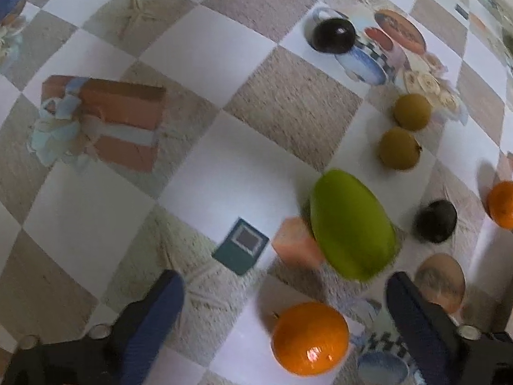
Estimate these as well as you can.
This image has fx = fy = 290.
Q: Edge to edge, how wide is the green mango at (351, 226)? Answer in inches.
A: It's about 1.4 in across.
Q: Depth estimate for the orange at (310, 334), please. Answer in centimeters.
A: Maybe 11.1 cm.
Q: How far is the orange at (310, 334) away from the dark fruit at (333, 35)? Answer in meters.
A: Approximately 0.165 m.
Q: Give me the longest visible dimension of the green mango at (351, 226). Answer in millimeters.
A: I'd put the green mango at (351, 226) at 52 mm.
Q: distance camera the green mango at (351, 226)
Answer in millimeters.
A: Roughly 123 mm from the viewpoint.
